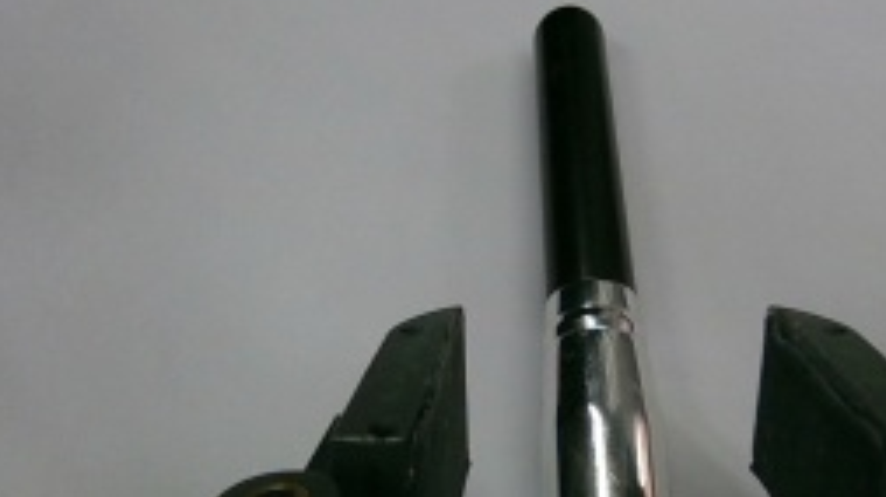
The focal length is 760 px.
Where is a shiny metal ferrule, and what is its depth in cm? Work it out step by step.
Pixel: (597, 439)
Opposite edges: (546, 435), (647, 424)
Size in the image = √((647 − 546)² + (435 − 424)²) = 102 px
Real size ≈ 1.6 cm
Depth = focal length × real size / size in the image = 760 × 1.6 / 102 = 11.9 cm
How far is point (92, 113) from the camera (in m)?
0.182
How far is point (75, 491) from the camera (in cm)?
13.6
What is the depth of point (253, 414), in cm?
14.2
